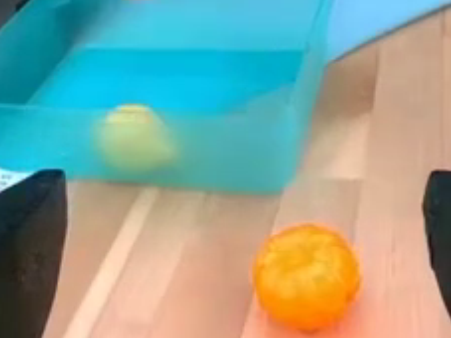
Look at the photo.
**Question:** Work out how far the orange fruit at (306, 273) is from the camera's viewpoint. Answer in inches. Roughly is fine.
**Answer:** approx. 12 in

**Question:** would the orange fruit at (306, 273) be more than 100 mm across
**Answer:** no

